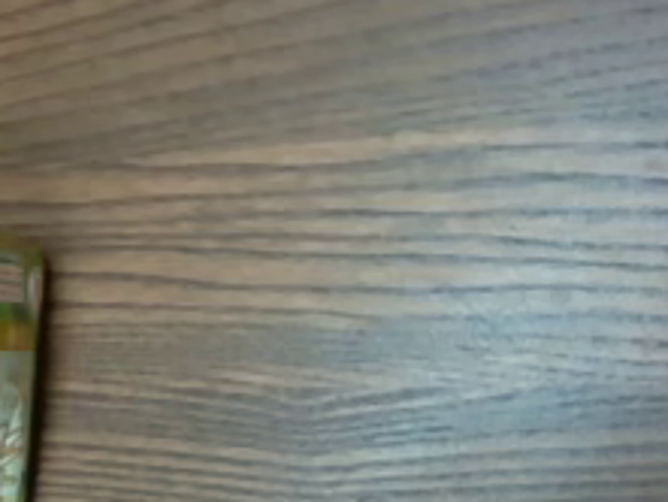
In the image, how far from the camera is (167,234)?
1.001ft

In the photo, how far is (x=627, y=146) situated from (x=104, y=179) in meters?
0.154

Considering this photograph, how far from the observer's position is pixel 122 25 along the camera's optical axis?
0.319m

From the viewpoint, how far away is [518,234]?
0.281m

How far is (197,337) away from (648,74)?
0.144m

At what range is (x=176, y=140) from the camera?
309 mm

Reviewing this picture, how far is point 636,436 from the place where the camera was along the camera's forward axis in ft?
0.876

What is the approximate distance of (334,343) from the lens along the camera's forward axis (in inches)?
11.34

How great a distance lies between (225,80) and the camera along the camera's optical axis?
308 mm

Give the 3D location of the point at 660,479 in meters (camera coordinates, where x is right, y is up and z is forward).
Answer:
(0.083, -0.060, 0.264)

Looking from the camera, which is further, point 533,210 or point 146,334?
point 146,334

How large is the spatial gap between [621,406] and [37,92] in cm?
20.5

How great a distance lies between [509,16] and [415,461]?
127mm

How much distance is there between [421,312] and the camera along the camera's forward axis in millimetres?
284

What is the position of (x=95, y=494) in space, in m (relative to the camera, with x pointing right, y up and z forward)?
(-0.075, -0.077, 0.298)

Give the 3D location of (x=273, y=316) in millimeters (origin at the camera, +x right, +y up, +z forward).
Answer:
(-19, -20, 293)

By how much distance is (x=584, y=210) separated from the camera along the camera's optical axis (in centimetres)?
27.9

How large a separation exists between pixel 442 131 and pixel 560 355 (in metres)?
0.071

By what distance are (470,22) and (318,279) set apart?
0.274ft
